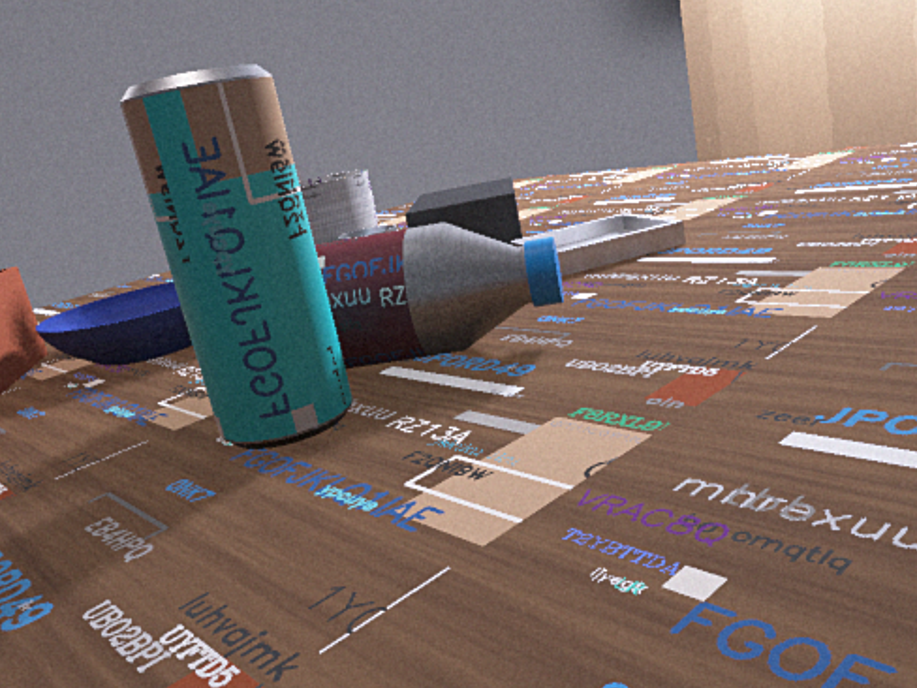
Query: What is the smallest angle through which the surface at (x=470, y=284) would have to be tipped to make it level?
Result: 80°
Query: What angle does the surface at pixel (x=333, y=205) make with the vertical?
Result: 1°
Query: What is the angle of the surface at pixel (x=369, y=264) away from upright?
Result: 45°
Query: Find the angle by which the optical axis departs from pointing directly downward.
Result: 75°
